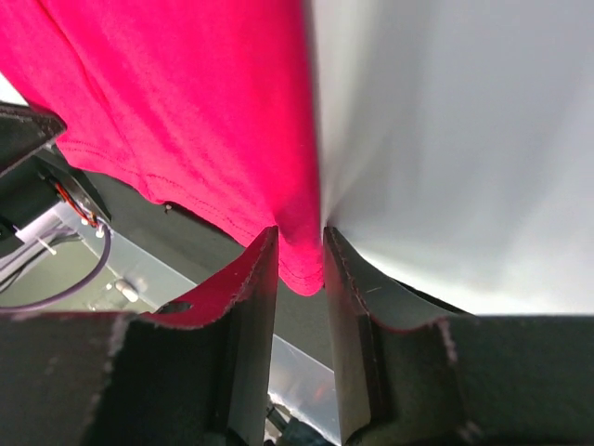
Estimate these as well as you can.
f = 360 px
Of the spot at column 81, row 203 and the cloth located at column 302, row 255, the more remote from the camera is the spot at column 81, row 203.
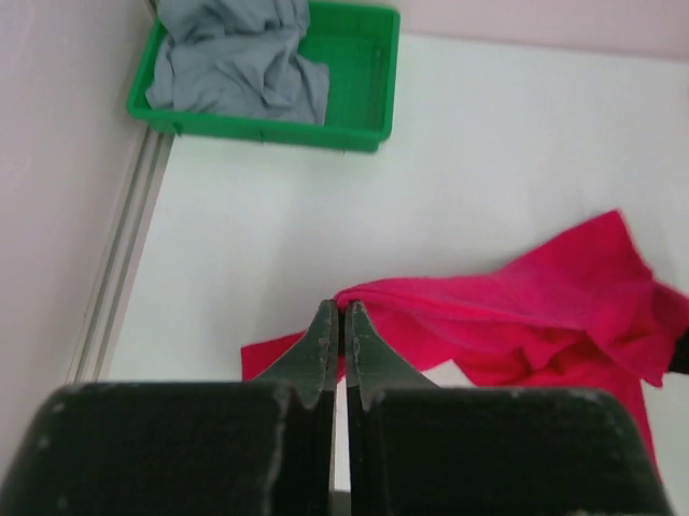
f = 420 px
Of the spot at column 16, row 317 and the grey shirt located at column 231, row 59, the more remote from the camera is the grey shirt located at column 231, row 59.
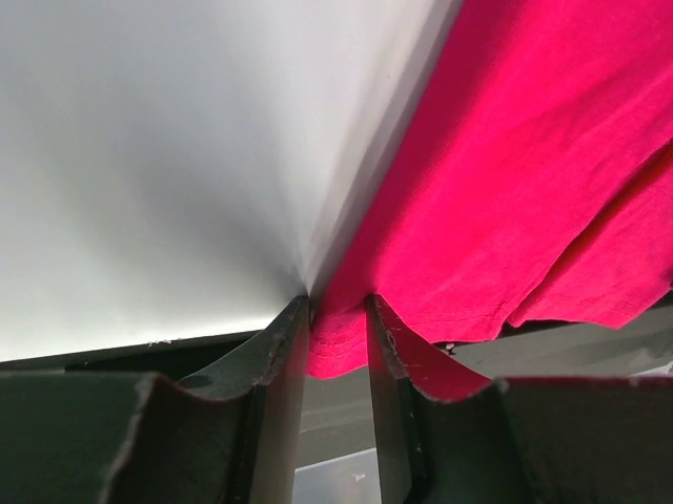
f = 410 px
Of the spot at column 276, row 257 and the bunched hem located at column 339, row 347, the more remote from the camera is the bunched hem located at column 339, row 347.
